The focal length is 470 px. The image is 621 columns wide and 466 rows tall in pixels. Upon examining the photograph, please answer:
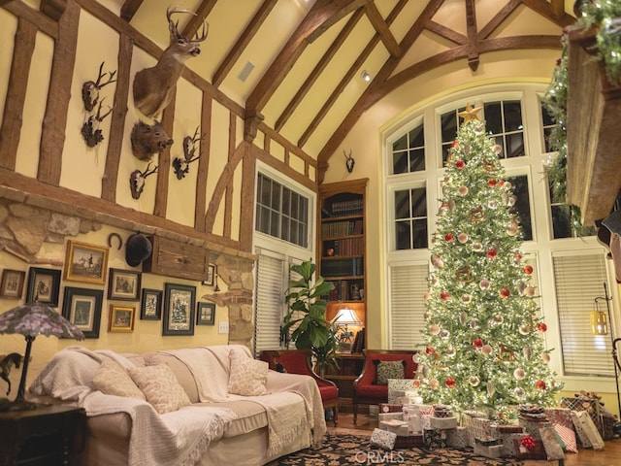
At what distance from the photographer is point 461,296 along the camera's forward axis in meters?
5.28

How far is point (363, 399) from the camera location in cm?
600

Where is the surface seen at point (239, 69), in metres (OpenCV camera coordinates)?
(-0.88, -2.02, 5.82)

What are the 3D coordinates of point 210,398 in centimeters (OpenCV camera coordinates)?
(-89, 147, 418)

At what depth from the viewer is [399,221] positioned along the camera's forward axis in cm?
767

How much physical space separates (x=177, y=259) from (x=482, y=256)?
3325 millimetres

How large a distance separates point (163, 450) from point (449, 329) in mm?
3411

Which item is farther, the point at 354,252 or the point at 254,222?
the point at 354,252

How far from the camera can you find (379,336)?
278 inches

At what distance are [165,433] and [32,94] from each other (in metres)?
2.66

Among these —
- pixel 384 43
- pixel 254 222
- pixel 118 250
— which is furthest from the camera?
pixel 384 43

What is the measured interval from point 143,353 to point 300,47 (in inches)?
161

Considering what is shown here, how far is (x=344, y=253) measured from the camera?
767 centimetres

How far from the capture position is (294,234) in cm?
735

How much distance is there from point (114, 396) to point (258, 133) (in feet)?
13.9

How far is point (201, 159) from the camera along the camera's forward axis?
537 centimetres

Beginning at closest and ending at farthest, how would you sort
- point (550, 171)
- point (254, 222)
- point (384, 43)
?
point (550, 171) → point (254, 222) → point (384, 43)

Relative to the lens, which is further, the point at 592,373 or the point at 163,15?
the point at 592,373

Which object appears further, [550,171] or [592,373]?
[592,373]

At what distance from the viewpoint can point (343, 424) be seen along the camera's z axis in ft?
19.3

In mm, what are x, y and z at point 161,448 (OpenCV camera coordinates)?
(-922, 1331, 2920)

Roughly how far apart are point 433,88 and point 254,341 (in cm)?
483

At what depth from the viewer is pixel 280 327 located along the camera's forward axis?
21.8 feet
